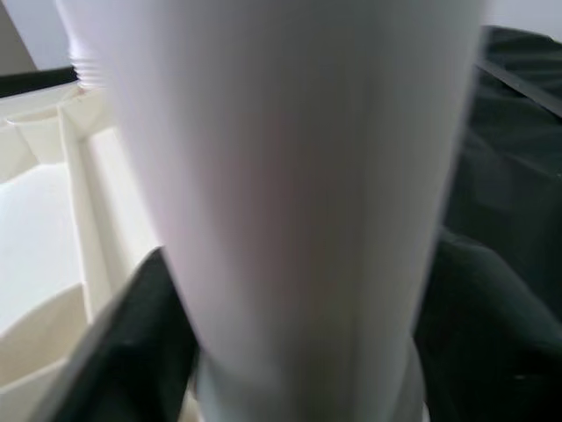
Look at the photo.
Q1. Tell me the distance from the viewpoint to the spot at pixel (477, 275). (in centimetres) Leave out the unit.
A1. 6

Q2. How much distance lies between the spot at pixel (342, 170) and the spot at pixel (401, 153), point to point? (in centimetres) Leave out the unit.
A2. 1

Q3. does the spot at pixel (415, 67) exceed 2 cm in distance from the camera
Answer yes or no.
A3. yes

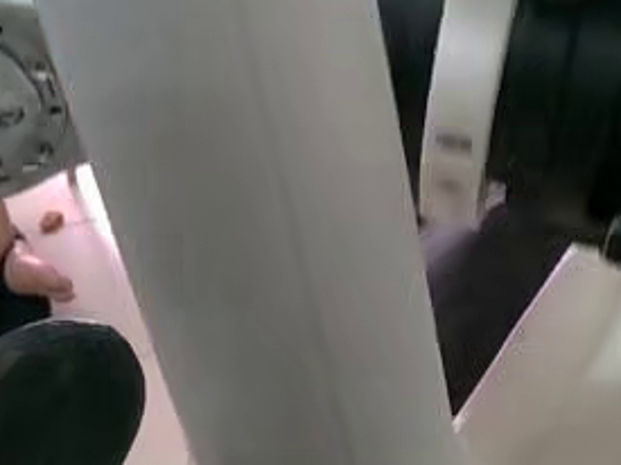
Q4. Tell me the distance from the viewpoint to the spot at pixel (14, 132). (in centimetres) Leave out the unit.
A4. 21

Q5. How much distance lies between the spot at pixel (132, 405) and the spot at pixel (215, 12), point to point? (in centimetres) Leave out the unit.
A5. 5

Q6. does the spot at pixel (215, 12) exceed 20 cm in distance from the camera
Answer yes or no.
A6. no

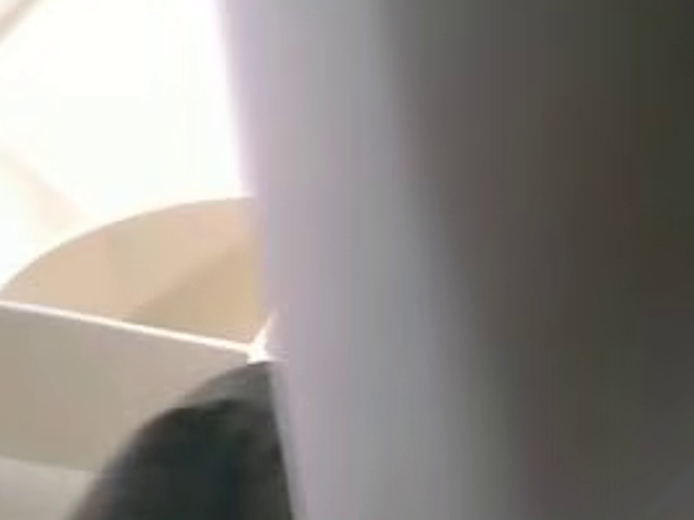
Q7. Tell me the distance from the viewpoint to the spot at pixel (448, 24). (in centimetres) Leave out the unit.
A7. 5

Q8. does the spot at pixel (419, 370) exceed 10 cm in distance from the camera
Answer yes or no.
A8. no

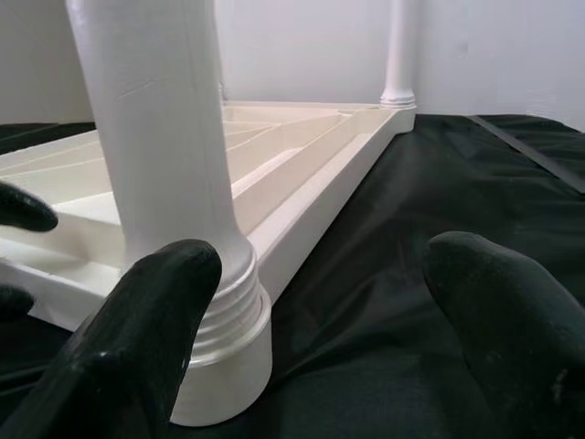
Q9. Tell me the distance from the viewpoint to the spot at pixel (133, 111). (in centimetres) Leave out the unit.
A9. 10

Q10. does the spot at pixel (206, 383) exceed 20 cm in distance from the camera
Answer yes or no.
A10. no

